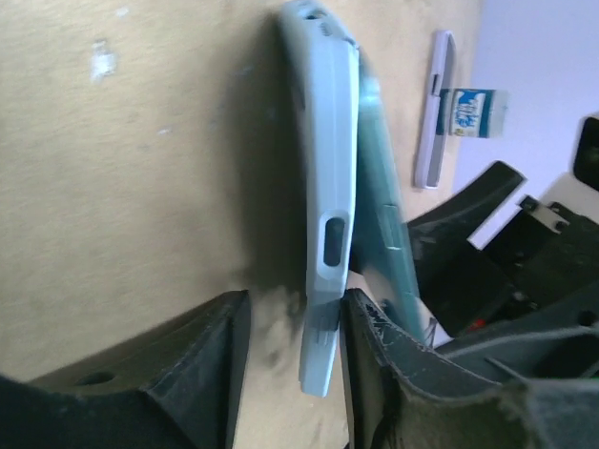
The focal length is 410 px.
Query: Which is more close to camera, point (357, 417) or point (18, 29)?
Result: Point (18, 29).
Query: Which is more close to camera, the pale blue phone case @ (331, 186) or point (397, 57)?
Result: The pale blue phone case @ (331, 186).
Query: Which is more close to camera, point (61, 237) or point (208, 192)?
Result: Point (61, 237).
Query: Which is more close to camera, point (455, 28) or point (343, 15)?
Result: Point (343, 15).
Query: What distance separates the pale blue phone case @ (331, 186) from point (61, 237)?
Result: 6cm.
